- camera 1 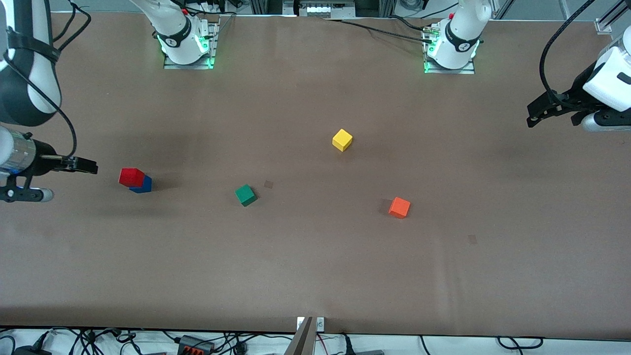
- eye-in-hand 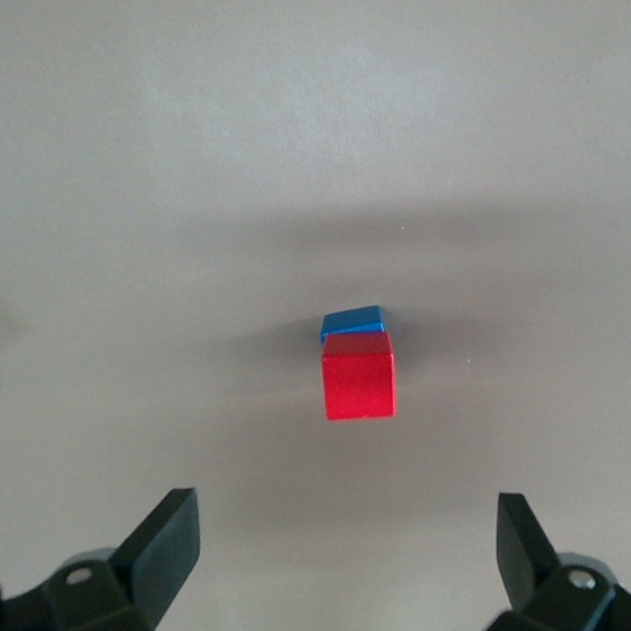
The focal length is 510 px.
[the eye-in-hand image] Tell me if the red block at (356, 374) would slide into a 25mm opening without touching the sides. nope
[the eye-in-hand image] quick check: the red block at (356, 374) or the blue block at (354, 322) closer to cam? the red block
